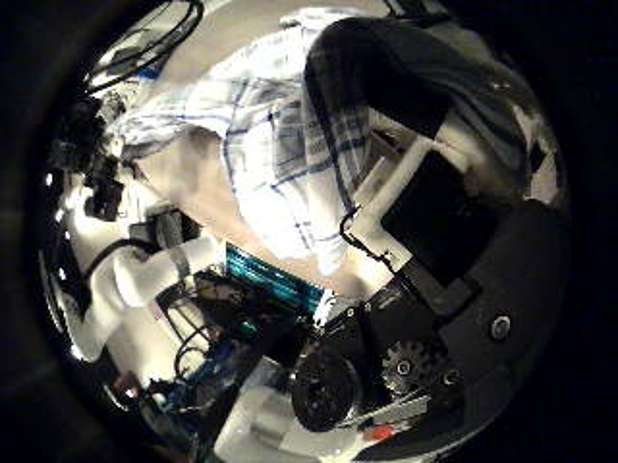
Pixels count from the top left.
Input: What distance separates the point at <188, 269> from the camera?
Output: 32.6 cm
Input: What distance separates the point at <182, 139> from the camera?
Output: 28.1 cm
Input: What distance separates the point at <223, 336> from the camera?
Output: 25.7 cm
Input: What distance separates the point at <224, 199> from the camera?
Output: 26.8 cm
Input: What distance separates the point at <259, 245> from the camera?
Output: 26.5 cm
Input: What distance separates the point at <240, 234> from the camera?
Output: 27.5 cm
